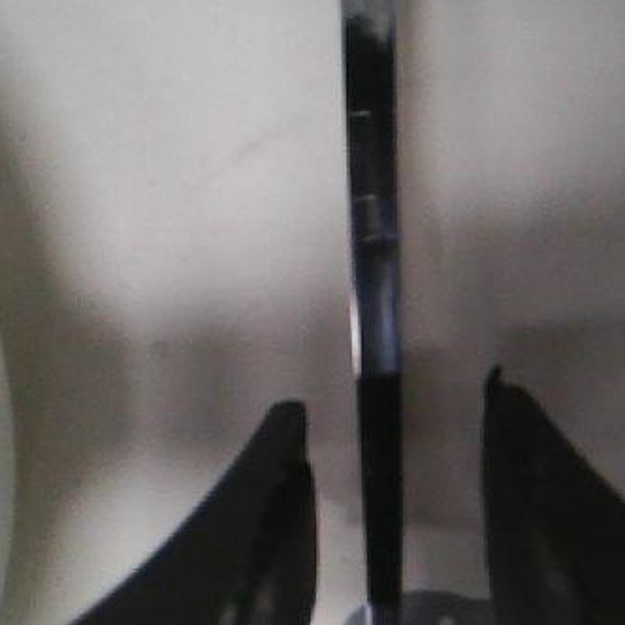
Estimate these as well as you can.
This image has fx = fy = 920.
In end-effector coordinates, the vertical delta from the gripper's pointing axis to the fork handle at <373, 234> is 2.3 centimeters up.
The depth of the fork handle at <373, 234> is 12.8 centimeters.
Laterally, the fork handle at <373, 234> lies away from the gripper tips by 0.4 centimeters to the left.
